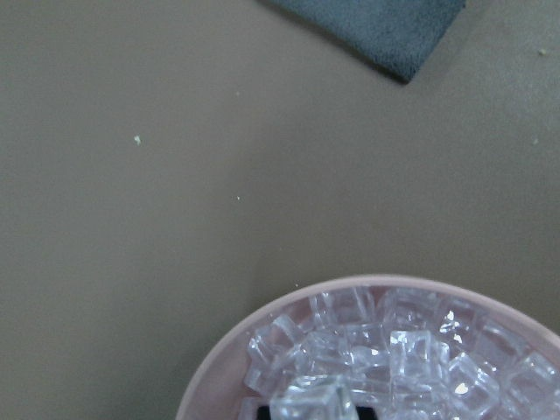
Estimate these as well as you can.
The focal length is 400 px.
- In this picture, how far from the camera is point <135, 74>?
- 0.284 m
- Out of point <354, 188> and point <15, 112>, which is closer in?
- Point <354, 188>
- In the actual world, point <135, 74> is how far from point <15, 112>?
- 0.105 m
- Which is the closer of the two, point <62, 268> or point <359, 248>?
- Point <359, 248>
